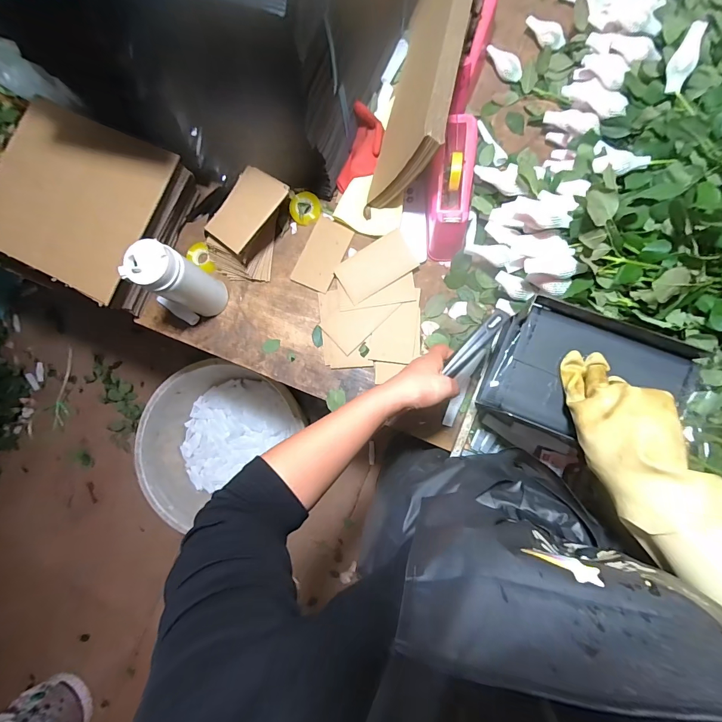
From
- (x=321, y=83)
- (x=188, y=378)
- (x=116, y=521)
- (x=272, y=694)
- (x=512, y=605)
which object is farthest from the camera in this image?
(x=116, y=521)

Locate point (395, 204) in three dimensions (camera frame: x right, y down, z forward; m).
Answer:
(0.062, -0.277, 0.626)

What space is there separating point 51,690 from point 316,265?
2.117 meters

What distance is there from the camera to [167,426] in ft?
3.820

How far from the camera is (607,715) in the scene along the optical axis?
168 mm

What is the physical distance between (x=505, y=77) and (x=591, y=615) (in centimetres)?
81.4

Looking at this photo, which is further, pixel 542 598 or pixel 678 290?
pixel 678 290

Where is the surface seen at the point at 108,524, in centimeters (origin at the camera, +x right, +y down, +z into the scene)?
(-118.6, 76.8, 165.6)

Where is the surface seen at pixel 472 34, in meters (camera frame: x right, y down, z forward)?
(0.190, -0.557, 0.601)

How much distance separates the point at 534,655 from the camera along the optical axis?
0.626 ft

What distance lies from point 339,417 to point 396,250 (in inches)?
14.04

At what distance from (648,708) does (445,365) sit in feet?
1.107

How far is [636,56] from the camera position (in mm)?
551

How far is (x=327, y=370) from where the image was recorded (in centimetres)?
63.2

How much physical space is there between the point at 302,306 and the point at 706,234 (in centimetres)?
59.8

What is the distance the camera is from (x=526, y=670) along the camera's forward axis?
0.605 feet

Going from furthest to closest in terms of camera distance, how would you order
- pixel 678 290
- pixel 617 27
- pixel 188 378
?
pixel 188 378 → pixel 617 27 → pixel 678 290

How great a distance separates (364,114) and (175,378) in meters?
0.929

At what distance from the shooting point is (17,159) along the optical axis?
55.7 cm

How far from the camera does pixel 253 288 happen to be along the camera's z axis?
2.170 feet

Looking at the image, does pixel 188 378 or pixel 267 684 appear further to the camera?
pixel 188 378

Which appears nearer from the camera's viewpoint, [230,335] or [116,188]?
[230,335]

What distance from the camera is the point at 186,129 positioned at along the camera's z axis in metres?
0.557
